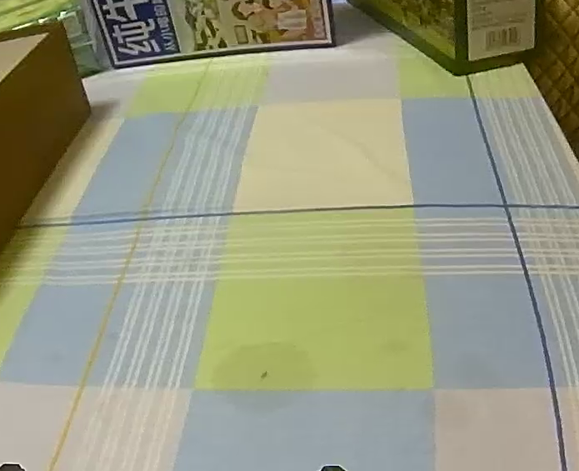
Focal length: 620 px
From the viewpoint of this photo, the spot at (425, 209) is 49 cm away.
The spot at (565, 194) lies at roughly 49 cm from the camera.
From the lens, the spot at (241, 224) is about 50 cm away.
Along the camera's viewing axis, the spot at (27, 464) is 34 cm out.
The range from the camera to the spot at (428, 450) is 33 cm.
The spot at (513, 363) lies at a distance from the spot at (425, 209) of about 16 cm.
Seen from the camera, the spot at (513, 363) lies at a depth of 37 cm.
